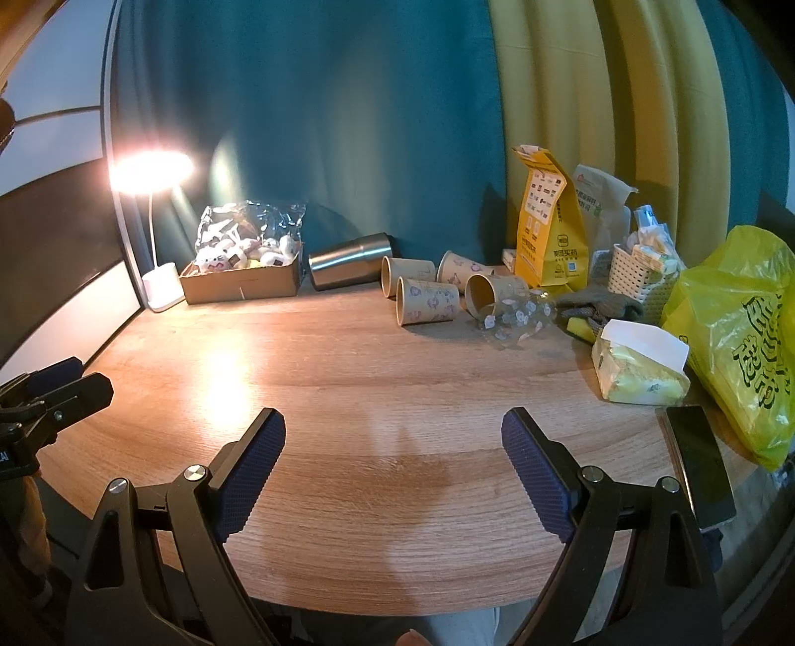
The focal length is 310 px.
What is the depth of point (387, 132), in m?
0.496
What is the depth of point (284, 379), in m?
0.359
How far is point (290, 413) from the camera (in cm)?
31.1
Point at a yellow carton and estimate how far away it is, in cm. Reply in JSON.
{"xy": [546, 238], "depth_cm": 41.0}
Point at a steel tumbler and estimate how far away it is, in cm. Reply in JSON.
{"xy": [350, 261], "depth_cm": 54.0}
